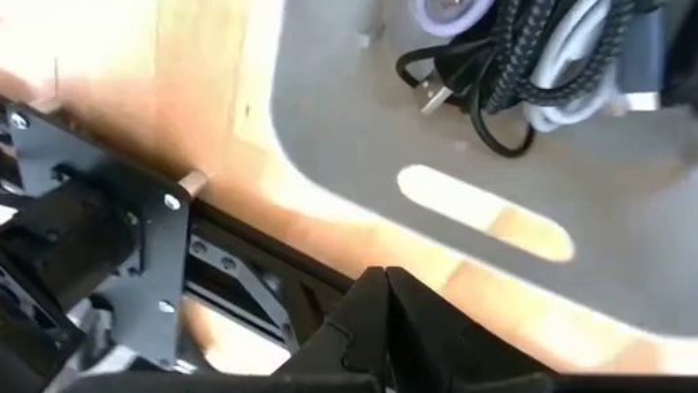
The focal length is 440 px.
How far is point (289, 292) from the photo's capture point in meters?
0.27

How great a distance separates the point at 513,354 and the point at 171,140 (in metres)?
0.25

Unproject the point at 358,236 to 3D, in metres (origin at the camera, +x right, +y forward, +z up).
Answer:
(0.005, 0.258, -0.024)

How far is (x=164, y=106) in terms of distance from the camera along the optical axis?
252 mm

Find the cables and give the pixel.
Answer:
(550, 42)

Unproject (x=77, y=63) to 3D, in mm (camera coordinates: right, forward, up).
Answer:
(-163, 258, 79)

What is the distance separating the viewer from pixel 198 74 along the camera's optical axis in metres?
0.23

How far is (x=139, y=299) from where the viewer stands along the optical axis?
341mm

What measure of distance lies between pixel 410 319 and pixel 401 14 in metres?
0.14

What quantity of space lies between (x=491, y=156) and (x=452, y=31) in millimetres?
59

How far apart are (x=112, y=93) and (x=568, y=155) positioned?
0.824 ft

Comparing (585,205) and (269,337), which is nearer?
(585,205)

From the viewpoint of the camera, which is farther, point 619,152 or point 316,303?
point 316,303

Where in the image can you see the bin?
(349, 116)

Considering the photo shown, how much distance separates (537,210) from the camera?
0.673ft

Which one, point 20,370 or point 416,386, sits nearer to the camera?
point 416,386

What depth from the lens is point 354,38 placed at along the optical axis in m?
0.19

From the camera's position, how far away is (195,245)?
10.84 inches

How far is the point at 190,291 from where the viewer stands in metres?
0.33
